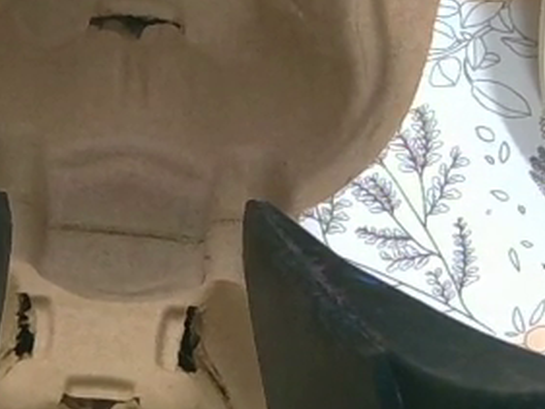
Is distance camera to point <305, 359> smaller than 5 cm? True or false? false
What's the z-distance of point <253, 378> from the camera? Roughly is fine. 18 cm
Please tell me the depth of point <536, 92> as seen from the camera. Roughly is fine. 23 cm
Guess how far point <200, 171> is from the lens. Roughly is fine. 15 cm
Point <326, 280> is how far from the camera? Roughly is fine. 10 cm
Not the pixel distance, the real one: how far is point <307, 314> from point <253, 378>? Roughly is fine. 9 cm
